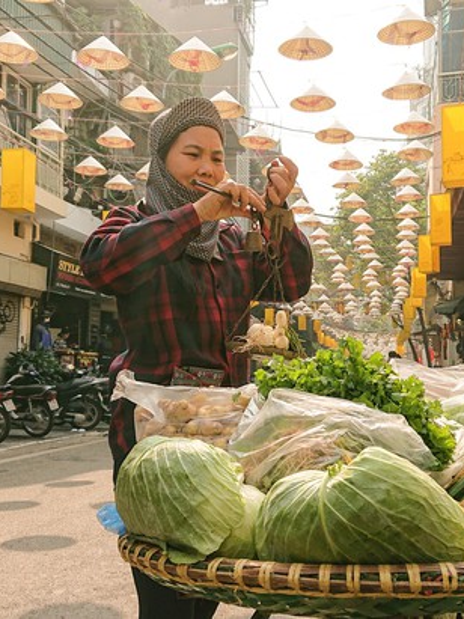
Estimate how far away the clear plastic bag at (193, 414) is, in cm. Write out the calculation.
Endpoints: (112, 392), (256, 407)
True span ≈ 35.0 cm
Apparent span = √((256 - 112)² + (407 - 392)²) = 145 px
Focal length ≈ 730 px
Depth = focal length × true span / apparent span = 730 × 35.0 / 145 = 176.2 cm
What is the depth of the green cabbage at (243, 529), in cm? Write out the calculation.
Endpoints: (257, 488), (231, 558)
True span ≈ 13.3 cm
Apparent span = √((257 - 231)² + (558 - 488)²) = 75 px
Depth = focal length × true span / apparent span = 730 × 13.3 / 75 = 129.5 cm
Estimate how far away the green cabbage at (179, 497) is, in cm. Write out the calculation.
Endpoints: (115, 501), (244, 501)
True span ≈ 23.3 cm
Apparent span = 244 - 115 = 129 px
Depth = focal length × true span / apparent span = 730 × 23.3 / 129 = 131.9 cm
